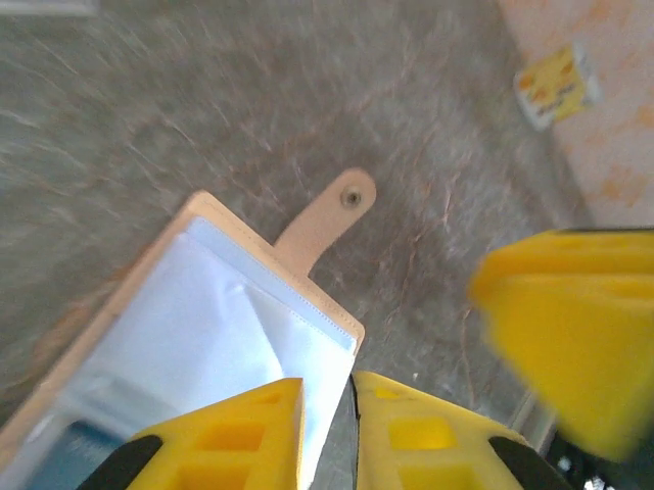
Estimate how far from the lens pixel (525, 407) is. Approx. 28.8cm.
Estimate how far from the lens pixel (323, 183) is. Approx. 21.7cm.
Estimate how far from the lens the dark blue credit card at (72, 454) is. Approx. 11.3cm.
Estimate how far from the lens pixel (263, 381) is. Approx. 15.8cm.
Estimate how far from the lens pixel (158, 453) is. Approx. 6.1cm.
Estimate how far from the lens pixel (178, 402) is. Approx. 13.6cm.
